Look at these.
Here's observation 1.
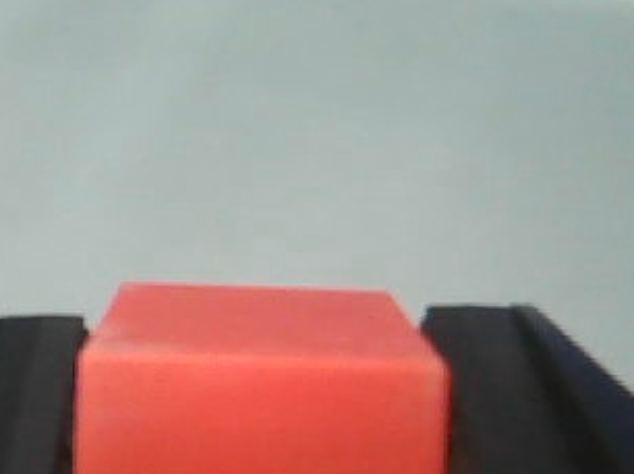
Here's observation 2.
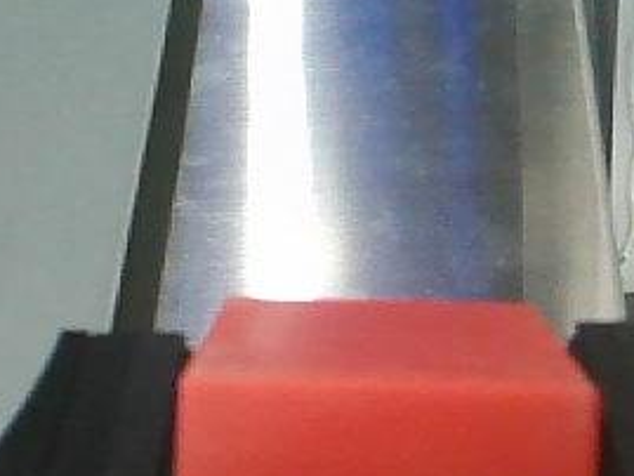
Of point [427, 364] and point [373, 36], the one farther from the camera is point [373, 36].
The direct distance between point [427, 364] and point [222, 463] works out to 1.8 centimeters.
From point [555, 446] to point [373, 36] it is 29.4 centimeters.
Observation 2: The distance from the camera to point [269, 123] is 36.2 centimeters.
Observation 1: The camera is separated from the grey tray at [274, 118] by 35.2 centimeters.
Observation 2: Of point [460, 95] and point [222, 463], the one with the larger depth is point [460, 95].
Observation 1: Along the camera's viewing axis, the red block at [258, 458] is 9.4 centimeters out.
